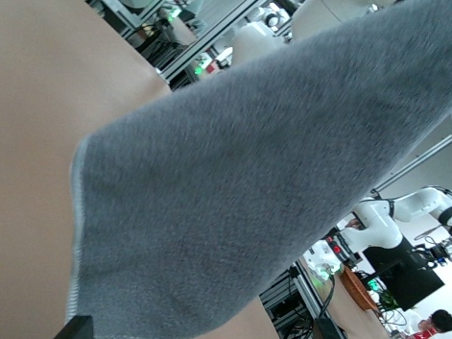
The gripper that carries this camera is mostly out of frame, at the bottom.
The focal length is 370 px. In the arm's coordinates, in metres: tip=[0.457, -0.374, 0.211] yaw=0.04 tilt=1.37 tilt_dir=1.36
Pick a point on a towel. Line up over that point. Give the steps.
Towel: pixel (264, 190)
Going straight down, the gripper lands: below the picture
Gap right in the picture ≈ -0.020 m
Gap up in the picture ≈ 0.035 m
Picture right, in the arm's axes = (cos(yaw), sin(yaw)) = (cos(0.04), sin(0.04)) = (0.999, 0.040)
Picture up, in the arm's axes = (-sin(yaw), cos(yaw)) = (-0.040, 0.999)
Move = gap right × picture right + gap up × picture up = -0.020 × (0.999, 0.040) + 0.035 × (-0.040, 0.999) = (-0.021, 0.034) m
Goal = tip + move = (0.457, -0.374) + (-0.021, 0.034) = (0.436, -0.340) m
Length of the move = √((-0.021)² + 0.034²) = 0.040 m
Lined up already (within 0.02 m)? 0.040 ≥ 0.02, so no
